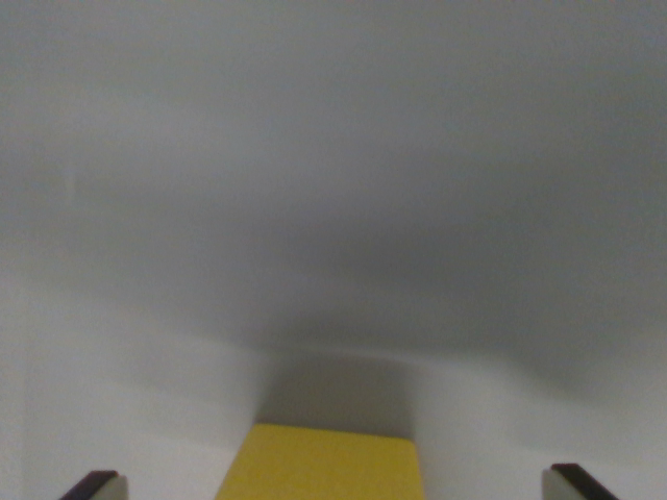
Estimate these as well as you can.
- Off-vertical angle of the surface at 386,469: 2°
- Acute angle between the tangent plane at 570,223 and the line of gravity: 90°
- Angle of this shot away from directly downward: 6°
